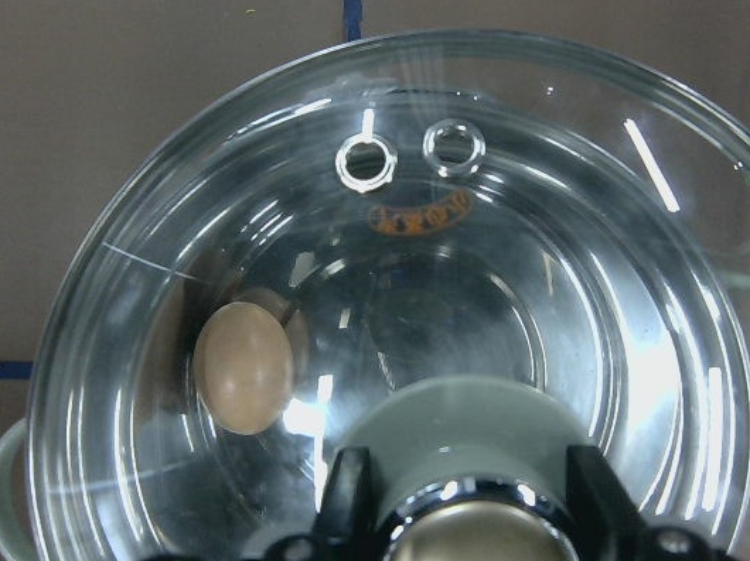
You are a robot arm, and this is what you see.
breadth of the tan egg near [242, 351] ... 0.038 meters
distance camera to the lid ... 0.241 meters
